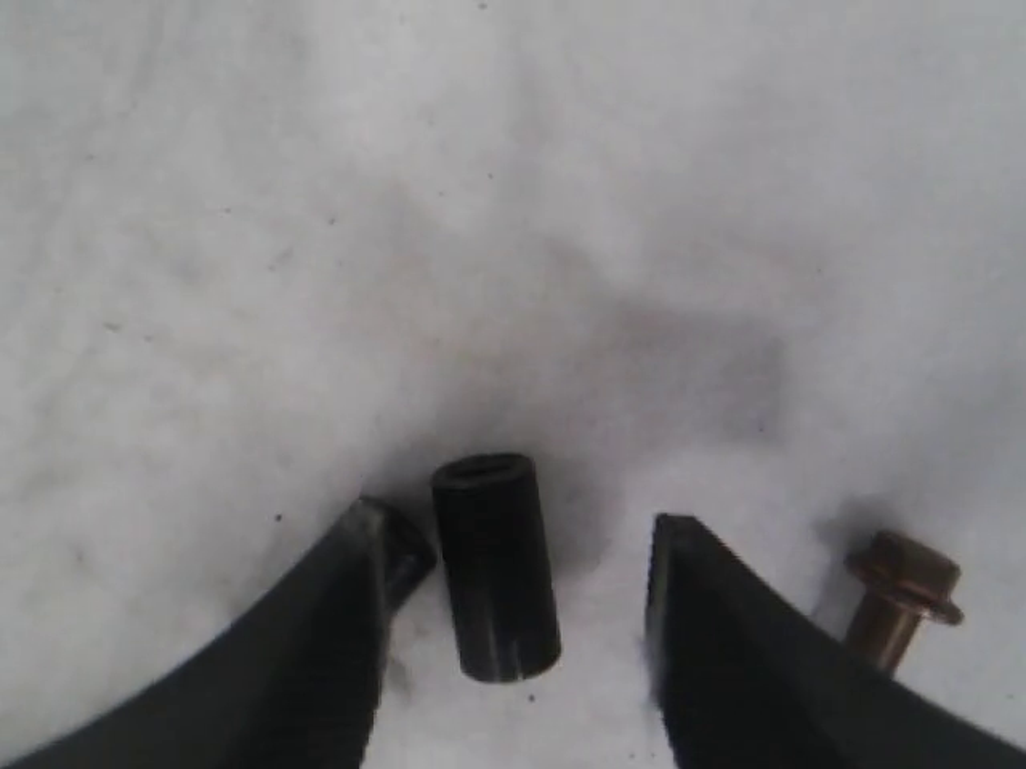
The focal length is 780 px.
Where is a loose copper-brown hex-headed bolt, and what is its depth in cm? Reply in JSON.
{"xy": [898, 598], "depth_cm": 14.4}
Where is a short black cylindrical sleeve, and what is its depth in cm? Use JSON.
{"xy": [494, 564], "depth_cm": 13.1}
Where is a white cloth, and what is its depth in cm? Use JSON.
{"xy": [483, 193], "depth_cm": 14.0}
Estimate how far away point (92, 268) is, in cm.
13.4
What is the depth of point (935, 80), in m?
0.147
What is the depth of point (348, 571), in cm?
9.6
